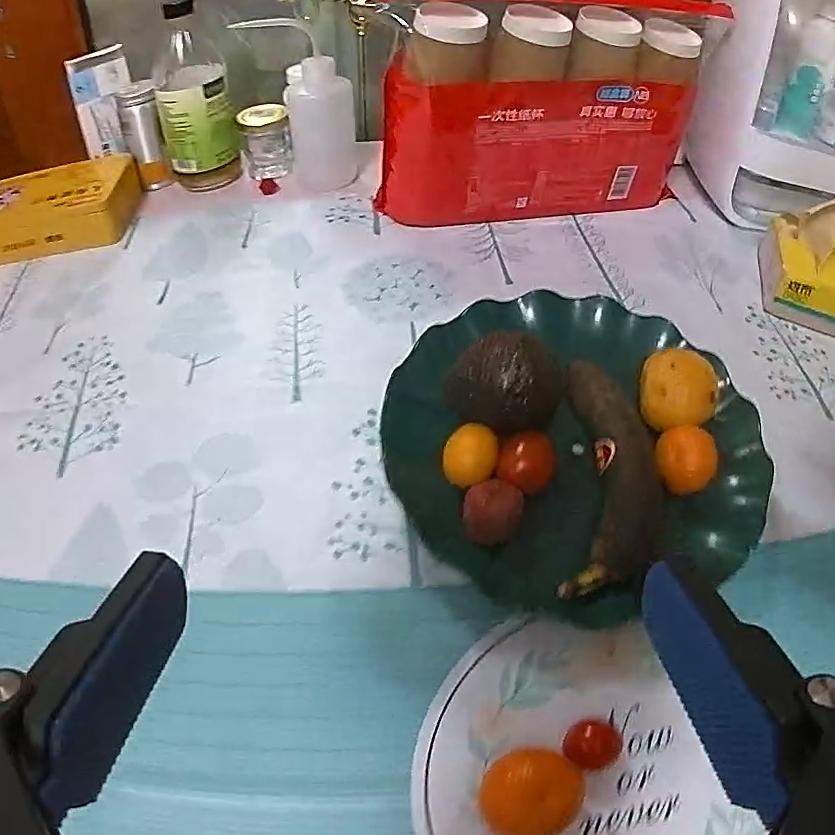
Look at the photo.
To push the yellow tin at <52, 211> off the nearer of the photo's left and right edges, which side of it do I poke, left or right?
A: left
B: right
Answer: B
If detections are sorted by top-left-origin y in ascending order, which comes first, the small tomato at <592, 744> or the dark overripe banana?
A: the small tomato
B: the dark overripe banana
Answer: B
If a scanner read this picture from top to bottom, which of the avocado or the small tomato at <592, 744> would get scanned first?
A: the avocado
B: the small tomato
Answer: A
